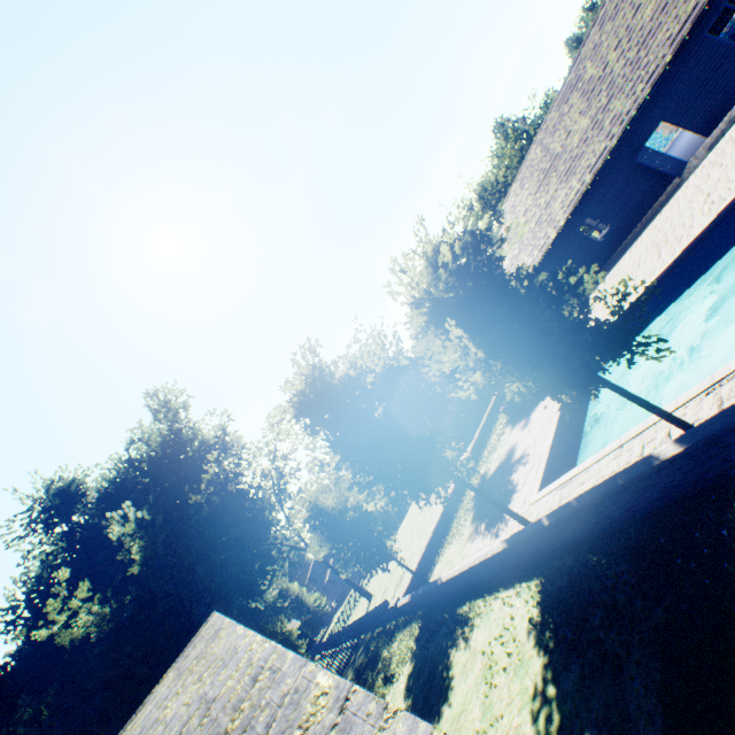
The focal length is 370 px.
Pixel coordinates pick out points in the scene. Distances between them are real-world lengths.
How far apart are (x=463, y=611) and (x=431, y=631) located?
281cm

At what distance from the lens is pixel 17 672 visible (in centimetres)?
2702

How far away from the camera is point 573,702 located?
19.5 ft

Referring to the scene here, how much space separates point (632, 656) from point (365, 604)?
36.2 m

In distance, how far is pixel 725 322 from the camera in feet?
39.3

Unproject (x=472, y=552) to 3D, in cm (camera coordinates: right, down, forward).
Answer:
(424, 748, 1483)

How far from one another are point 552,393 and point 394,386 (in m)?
5.25

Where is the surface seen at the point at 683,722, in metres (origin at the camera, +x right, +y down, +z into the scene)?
(3.65, 4.10, 4.24)

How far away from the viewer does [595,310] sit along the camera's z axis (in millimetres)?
18516

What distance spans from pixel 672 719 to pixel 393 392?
808 cm

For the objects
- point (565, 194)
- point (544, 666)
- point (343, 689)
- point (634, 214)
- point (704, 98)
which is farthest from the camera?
point (565, 194)

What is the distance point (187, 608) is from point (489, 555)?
29.2 m

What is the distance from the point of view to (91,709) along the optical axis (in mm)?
28031

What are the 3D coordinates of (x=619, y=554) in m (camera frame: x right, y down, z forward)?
(4.66, 3.45, 6.80)

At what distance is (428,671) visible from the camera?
12.1 meters

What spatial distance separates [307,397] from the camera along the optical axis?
38.8 ft

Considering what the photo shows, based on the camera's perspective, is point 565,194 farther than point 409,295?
Yes

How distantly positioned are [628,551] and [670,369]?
1041 centimetres

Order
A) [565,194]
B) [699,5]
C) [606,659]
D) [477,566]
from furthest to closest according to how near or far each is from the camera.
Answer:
[565,194]
[699,5]
[477,566]
[606,659]

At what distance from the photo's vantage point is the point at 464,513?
773 inches

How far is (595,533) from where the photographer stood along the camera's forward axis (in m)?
7.85

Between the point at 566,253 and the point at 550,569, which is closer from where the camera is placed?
the point at 550,569

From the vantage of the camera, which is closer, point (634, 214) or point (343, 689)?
point (343, 689)
